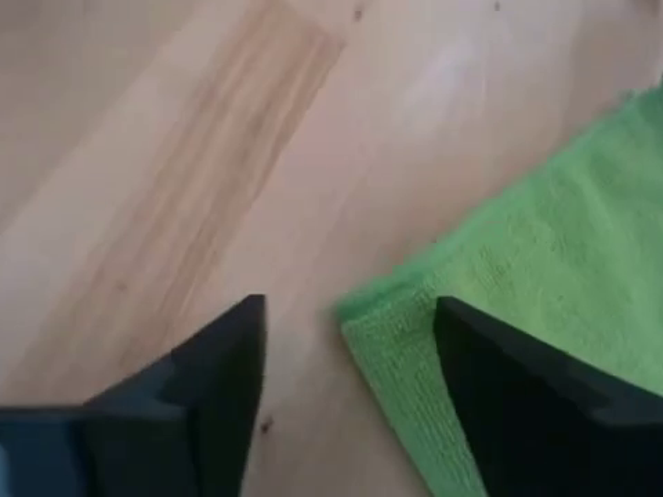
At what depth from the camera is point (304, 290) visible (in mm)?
122

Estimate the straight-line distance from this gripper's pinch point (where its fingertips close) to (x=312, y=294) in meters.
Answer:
0.016

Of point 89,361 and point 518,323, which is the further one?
point 518,323

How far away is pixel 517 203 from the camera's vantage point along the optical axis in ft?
0.507

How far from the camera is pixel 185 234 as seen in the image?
114 millimetres

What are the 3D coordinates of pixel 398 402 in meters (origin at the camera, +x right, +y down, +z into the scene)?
(0.017, 0.040, 0.118)

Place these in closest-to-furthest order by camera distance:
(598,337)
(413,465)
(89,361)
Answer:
(89,361) < (413,465) < (598,337)

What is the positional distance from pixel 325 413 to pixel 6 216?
90 mm

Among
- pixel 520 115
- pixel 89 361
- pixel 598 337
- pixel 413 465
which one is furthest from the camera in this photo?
pixel 520 115

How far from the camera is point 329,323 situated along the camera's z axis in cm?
12.1

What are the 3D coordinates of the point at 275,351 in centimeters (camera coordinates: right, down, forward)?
(-1.4, 2.6, 11.3)

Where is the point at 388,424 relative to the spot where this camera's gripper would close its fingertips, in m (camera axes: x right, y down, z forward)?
(0.012, 0.027, 0.008)

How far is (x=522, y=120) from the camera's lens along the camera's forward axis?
186mm

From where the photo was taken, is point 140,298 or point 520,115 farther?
point 520,115

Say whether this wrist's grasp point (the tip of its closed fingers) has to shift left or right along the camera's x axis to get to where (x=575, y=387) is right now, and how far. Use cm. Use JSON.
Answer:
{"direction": "right", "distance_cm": 3.3}

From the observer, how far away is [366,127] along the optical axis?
0.497ft

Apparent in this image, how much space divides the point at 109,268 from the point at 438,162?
0.111 meters

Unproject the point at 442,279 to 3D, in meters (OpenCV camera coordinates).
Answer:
(0.032, 0.009, 0.133)

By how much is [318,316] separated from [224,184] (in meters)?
0.045

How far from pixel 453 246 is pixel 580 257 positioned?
1.89 inches

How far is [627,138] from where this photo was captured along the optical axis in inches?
7.26

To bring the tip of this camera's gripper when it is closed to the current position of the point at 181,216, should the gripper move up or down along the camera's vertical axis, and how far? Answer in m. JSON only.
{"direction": "up", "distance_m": 0.027}

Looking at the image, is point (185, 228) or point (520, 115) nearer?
point (185, 228)

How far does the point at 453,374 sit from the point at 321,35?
0.414ft

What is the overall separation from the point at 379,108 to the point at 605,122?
0.095 metres

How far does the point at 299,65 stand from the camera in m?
0.150

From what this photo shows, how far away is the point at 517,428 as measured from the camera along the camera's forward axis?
6.6 centimetres
